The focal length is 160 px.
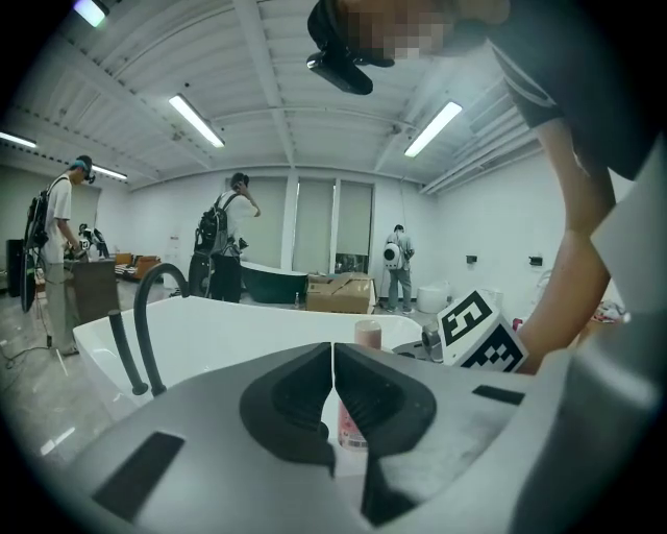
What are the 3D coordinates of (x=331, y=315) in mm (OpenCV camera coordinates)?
(-1, 273, 865)

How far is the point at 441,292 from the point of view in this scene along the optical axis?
265.5cm

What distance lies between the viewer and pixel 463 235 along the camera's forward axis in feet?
8.551

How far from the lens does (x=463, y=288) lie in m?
2.542

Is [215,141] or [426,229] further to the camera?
[426,229]

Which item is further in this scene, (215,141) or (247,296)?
(247,296)

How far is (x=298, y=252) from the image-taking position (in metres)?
3.413

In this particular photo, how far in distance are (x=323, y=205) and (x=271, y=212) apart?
116.5 centimetres

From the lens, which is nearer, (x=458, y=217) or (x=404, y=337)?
(x=404, y=337)

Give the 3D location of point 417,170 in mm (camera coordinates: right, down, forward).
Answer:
(1935, -2191, 3001)

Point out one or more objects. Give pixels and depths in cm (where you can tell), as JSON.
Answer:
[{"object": "bottle", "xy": [350, 432]}, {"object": "curved black spout", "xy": [142, 323]}, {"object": "tub", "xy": [219, 335], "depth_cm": 79.0}]

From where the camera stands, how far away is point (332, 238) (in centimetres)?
340.4

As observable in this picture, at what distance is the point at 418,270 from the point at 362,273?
2049mm

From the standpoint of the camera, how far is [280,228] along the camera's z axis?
3.317 metres

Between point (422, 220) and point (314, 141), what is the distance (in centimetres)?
293.3

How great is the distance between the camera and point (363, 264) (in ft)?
11.642

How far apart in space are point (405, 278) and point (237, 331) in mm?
2608

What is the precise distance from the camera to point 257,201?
3227 mm
